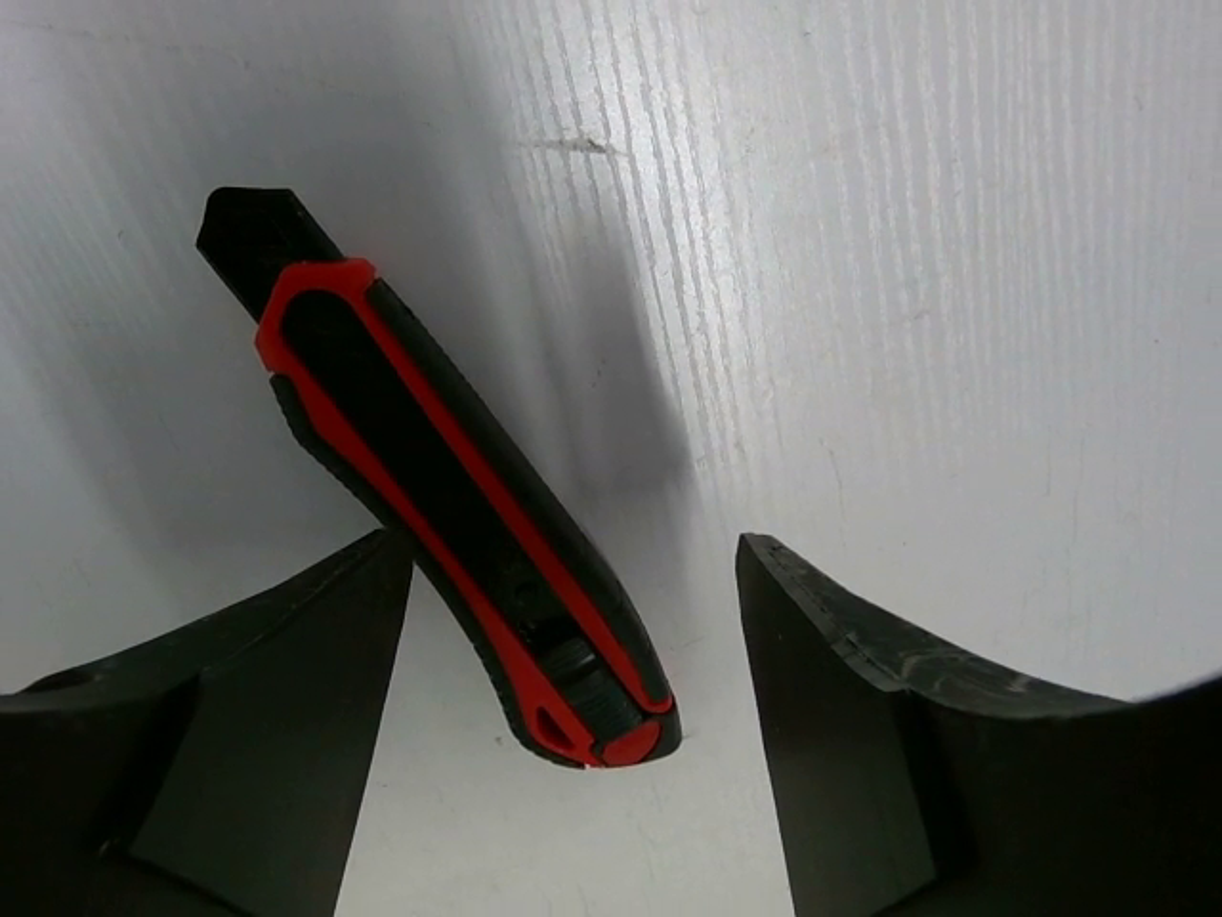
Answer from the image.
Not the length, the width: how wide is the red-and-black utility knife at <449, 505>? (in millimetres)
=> Looks like 29 mm.
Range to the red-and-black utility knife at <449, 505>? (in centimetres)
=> Around 14.3 cm.
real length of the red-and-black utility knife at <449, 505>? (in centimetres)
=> Estimated 15.0 cm.
